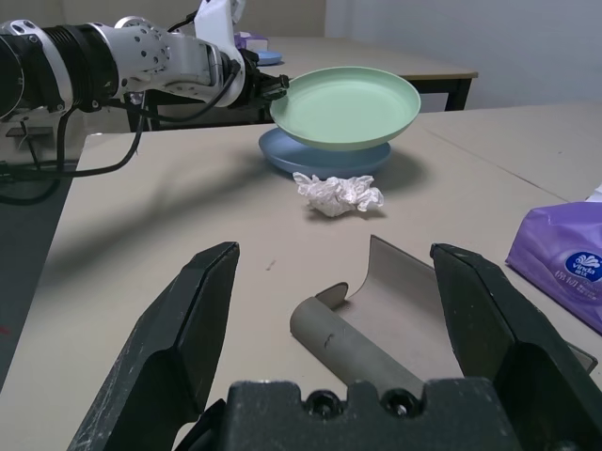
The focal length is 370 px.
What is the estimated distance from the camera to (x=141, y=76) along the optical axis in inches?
13.06

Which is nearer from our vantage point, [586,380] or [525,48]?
[586,380]

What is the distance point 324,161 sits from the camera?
0.516m

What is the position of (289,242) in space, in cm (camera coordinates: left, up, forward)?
(0.7, -1.7, 35.3)

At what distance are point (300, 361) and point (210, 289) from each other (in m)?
0.160

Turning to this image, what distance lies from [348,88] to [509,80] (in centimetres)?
137.7

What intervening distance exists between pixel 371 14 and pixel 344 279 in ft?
7.588

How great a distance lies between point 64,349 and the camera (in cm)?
23.6

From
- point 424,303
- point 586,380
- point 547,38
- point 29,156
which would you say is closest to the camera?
point 586,380

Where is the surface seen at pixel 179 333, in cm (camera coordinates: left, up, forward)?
(2.5, -2.4, 8.0)

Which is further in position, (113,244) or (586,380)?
(113,244)

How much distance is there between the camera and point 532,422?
7.4 centimetres

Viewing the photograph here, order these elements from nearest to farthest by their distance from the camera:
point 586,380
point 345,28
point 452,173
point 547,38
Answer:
point 586,380, point 452,173, point 547,38, point 345,28

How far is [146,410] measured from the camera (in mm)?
72

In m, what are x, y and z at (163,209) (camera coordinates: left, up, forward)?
(0.141, 0.016, 0.391)

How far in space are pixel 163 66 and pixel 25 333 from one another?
0.250 meters

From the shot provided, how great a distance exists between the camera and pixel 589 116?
860 mm

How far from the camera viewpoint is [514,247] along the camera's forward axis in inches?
12.76

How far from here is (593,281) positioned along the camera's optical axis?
0.881 ft

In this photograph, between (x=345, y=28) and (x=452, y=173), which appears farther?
(x=345, y=28)

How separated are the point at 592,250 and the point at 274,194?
301mm

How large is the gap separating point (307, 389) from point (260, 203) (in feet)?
0.769

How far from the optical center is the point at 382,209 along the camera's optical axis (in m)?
0.420
